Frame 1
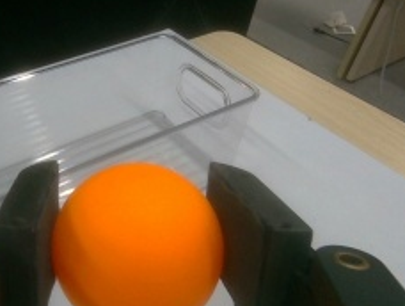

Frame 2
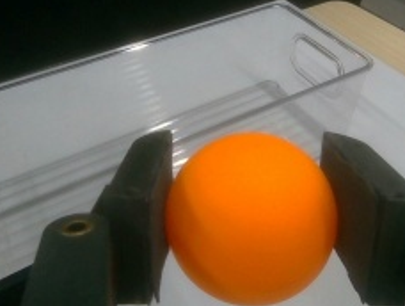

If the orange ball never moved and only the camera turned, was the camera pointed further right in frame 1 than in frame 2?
yes

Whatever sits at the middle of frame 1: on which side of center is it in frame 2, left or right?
right

